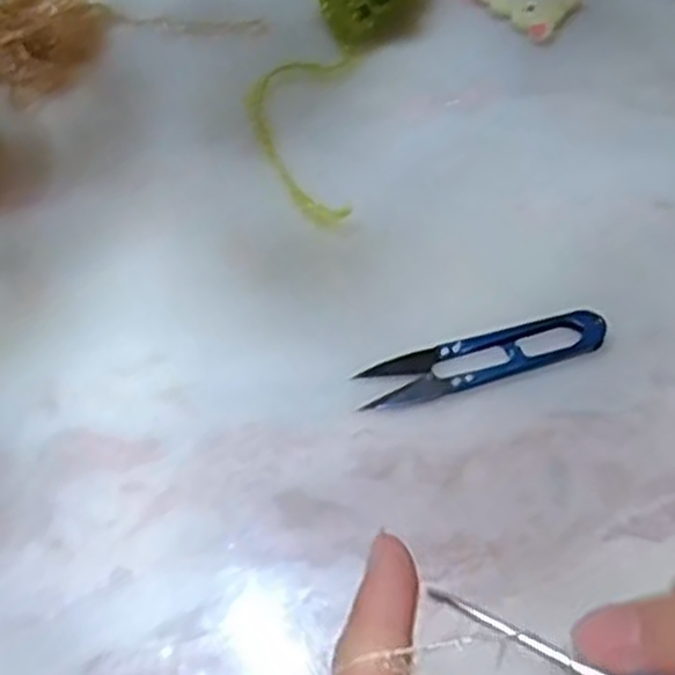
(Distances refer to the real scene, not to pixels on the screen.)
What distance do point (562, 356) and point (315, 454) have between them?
10.9cm

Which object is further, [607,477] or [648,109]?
[648,109]

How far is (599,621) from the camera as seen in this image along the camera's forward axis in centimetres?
17.9

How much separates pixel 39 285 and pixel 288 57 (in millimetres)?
174

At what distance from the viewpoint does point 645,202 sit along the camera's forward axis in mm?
421

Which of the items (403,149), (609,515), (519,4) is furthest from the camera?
(519,4)

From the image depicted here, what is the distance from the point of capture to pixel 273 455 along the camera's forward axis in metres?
0.360

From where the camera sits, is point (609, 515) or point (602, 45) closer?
point (609, 515)

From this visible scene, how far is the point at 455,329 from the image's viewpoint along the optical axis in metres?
0.387

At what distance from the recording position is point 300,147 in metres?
0.439

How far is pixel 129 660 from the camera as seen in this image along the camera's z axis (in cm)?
32.3

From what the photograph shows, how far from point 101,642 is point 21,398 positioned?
10.8 centimetres

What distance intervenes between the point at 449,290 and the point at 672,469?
4.57 inches

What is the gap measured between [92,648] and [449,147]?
0.268 meters

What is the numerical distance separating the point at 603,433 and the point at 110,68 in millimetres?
305

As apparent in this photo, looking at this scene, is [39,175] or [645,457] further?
[39,175]

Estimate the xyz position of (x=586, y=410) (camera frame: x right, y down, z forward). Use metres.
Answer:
(0.100, 0.029, 0.366)

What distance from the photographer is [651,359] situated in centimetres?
37.3

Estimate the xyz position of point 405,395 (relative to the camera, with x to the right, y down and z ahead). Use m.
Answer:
(0.028, 0.023, 0.370)

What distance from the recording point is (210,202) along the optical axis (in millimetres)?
428

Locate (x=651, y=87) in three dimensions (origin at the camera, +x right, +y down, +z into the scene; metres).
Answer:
(0.159, -0.126, 0.457)

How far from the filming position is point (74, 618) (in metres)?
0.329

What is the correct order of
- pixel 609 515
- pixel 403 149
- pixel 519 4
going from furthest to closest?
pixel 519 4 > pixel 403 149 > pixel 609 515
